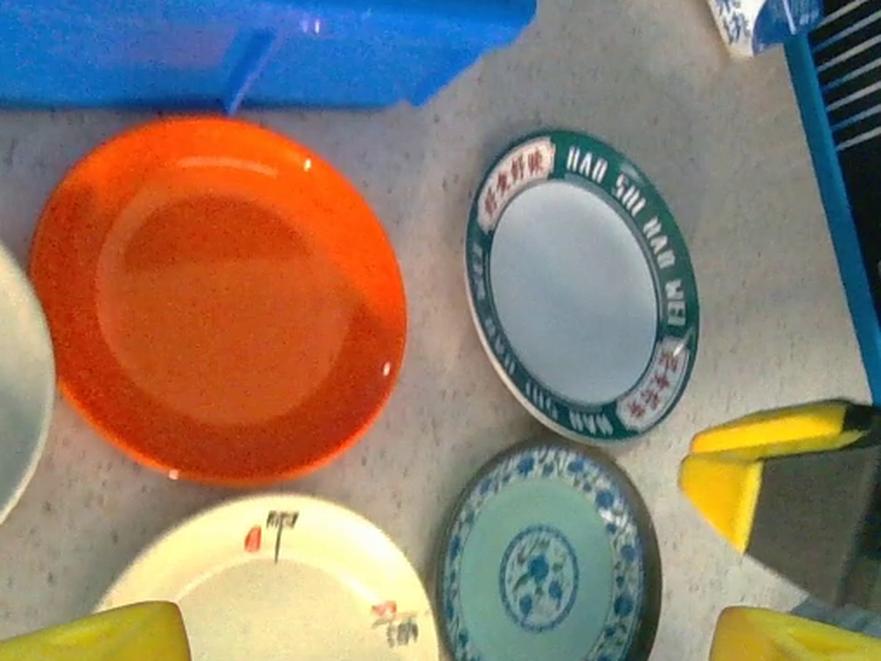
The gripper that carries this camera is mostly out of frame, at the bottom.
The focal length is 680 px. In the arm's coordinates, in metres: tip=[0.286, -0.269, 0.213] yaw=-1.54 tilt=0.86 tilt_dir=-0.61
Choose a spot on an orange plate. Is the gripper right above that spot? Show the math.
Orange plate: at (217, 274)
Spot straight below the gripper: (157, 562)
Error right in the picture ≈ 0.016 m
Error up in the picture ≈ 0.117 m
Picture right, in the arm's axes = (cos(yaw), sin(yaw)) = (cos(-1.54), sin(-1.54)) = (0.031, -1.000)
Picture up, in the arm's axes = (-sin(yaw), cos(yaw)) = (1.000, 0.031)
Move = error right × picture right + error up × picture up = 0.016 × (0.031, -1.000) + 0.117 × (1.000, 0.031) = (0.117, -0.012) m
Target = tip + move = (0.286, -0.269) + (0.117, -0.012) = (0.403, -0.281) m
Length of the move = √(0.117² + (-0.012)²) = 0.118 m
Lined up (within 0.02 m)? 0.118 ≥ 0.02, so no
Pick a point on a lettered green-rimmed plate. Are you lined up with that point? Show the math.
Lettered green-rimmed plate: at (578, 265)
Spot straight below the gripper: (157, 562)
Error right in the picture ≈ 0.221 m
Error up in the picture ≈ 0.162 m
Picture right, in the arm's axes = (cos(yaw), sin(yaw)) = (cos(-1.54), sin(-1.54)) = (0.031, -1.000)
Picture up, in the arm's axes = (-sin(yaw), cos(yaw)) = (1.000, 0.031)
Move = error right × picture right + error up × picture up = 0.221 × (0.031, -1.000) + 0.162 × (1.000, 0.031) = (0.169, -0.216) m
Target = tip + move = (0.286, -0.269) + (0.169, -0.216) = (0.455, -0.485) m
Length of the move = √(0.169² + (-0.216)²) = 0.274 m
Lined up (within 0.02 m)? 0.274 ≥ 0.02, so no
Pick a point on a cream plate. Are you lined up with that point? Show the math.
Cream plate: at (312, 637)
Spot straight below the gripper: (157, 562)
Error right in the picture ≈ 0.066 m
Error up in the picture ≈ -0.034 m
Picture right, in the arm's axes = (cos(yaw), sin(yaw)) = (cos(-1.54), sin(-1.54)) = (0.031, -1.000)
Picture up, in the arm's axes = (-sin(yaw), cos(yaw)) = (1.000, 0.031)
Move = error right × picture right + error up × picture up = 0.066 × (0.031, -1.000) + (-0.034) × (1.000, 0.031) = (-0.032, -0.067) m
Target = tip + move = (0.286, -0.269) + (-0.032, -0.067) = (0.254, -0.336) m
Length of the move = √((-0.032)² + (-0.067)²) = 0.074 m
Lined up (within 0.02 m)? 0.074 ≥ 0.02, so no
